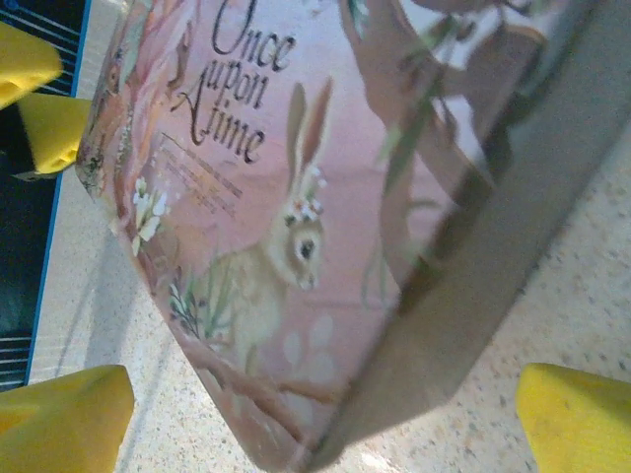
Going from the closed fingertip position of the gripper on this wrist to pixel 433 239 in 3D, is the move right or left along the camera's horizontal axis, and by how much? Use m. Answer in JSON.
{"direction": "right", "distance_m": 0.022}

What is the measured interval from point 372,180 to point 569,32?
0.045m

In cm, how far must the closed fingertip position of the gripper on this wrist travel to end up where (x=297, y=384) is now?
0.6

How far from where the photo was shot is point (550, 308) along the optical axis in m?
0.132

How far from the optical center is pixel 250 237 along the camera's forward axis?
0.113 metres

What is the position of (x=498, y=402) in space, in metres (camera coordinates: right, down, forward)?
(0.066, 0.059, 0.140)

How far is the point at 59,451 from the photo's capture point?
0.071 m

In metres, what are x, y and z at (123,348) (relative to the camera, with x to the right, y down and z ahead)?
(-0.185, 0.104, 0.368)

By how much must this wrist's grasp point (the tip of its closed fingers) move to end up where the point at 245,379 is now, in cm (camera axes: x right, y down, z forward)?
(-2.1, 0.4, 1.4)

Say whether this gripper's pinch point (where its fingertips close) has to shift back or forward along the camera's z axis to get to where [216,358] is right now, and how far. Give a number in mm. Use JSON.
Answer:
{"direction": "forward", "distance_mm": 24}

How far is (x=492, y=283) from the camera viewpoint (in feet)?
0.375

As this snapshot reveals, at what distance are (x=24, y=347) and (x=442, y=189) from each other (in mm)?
802

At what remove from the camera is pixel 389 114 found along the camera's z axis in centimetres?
8.4

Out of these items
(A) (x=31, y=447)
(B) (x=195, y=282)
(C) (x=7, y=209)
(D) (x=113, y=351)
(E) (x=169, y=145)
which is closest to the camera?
(A) (x=31, y=447)

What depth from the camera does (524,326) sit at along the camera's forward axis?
0.137 meters

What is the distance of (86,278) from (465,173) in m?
0.505

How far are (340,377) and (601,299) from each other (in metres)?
0.094

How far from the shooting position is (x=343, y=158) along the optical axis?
0.092m

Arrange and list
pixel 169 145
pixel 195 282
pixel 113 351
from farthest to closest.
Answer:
pixel 113 351
pixel 169 145
pixel 195 282

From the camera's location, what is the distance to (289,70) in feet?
0.361

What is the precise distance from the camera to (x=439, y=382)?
0.129m

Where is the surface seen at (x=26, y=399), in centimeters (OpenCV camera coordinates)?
(-5.6, 3.1, 7.4)

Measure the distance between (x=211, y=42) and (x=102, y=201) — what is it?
110mm

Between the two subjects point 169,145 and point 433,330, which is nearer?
point 433,330

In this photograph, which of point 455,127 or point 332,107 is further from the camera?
point 332,107

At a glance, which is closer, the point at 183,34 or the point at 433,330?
the point at 433,330

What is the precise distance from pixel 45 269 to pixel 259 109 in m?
0.705
